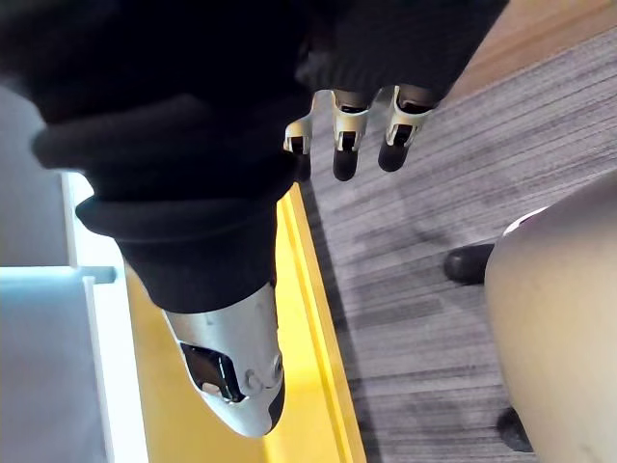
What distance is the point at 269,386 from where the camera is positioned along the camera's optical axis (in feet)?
0.28

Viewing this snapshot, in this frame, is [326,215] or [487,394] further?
[326,215]

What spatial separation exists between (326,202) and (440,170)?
0.25 m

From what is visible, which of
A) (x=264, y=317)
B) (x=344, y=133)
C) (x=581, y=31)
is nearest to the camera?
(x=264, y=317)

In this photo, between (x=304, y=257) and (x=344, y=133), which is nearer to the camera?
(x=344, y=133)

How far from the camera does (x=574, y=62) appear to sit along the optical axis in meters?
0.51

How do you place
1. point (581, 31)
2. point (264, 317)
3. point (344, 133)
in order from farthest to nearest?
point (581, 31) → point (344, 133) → point (264, 317)

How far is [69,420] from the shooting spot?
31.16 inches

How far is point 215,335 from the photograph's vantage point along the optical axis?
2.60 inches

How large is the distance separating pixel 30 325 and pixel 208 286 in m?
1.03

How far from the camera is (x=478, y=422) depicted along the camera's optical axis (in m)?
0.52

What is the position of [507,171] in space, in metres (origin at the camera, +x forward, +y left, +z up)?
(0.540, -0.380, 0.131)

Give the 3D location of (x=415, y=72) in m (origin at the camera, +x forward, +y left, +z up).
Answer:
(0.061, -0.024, 0.035)

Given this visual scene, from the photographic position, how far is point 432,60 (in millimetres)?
58

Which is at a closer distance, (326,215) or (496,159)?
(496,159)

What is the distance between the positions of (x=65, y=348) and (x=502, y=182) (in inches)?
45.67

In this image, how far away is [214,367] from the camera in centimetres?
7.1

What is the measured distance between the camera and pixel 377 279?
0.62 meters

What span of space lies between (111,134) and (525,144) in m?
0.67

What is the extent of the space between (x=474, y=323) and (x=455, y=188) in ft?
0.85

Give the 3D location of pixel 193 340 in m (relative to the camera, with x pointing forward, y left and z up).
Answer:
(0.067, 0.025, -0.022)

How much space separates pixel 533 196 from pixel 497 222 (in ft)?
0.23

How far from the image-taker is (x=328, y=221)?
2.244 ft
